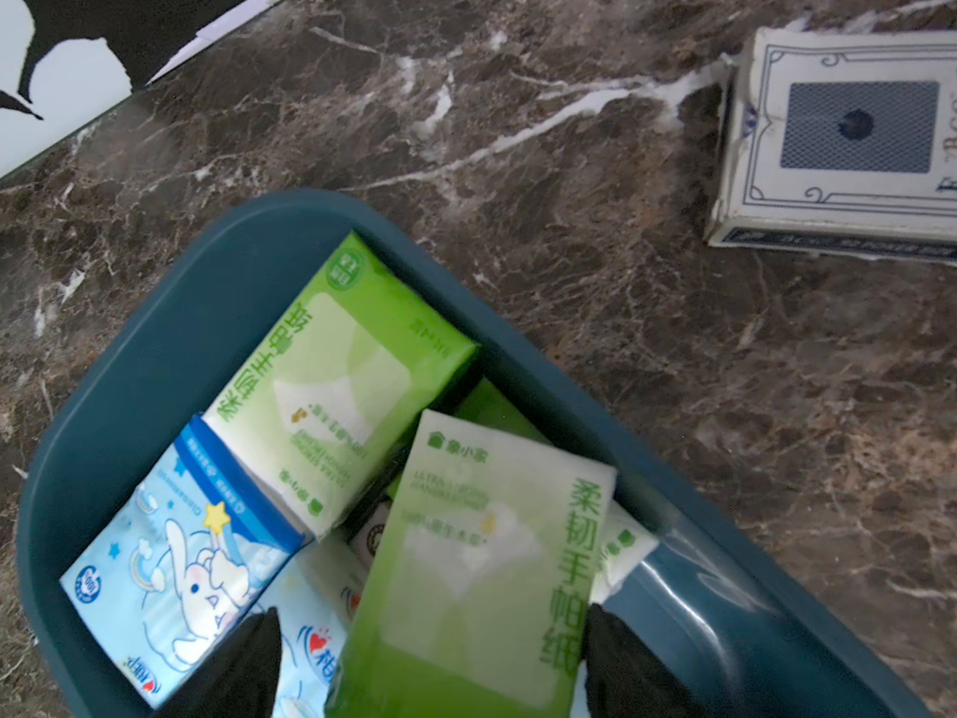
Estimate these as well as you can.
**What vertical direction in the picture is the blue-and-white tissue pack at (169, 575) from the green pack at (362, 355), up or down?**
Down

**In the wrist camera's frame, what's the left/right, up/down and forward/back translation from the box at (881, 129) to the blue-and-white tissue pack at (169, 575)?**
226mm left, then 132mm down, then 5mm back

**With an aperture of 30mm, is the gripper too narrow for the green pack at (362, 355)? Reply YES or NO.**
YES

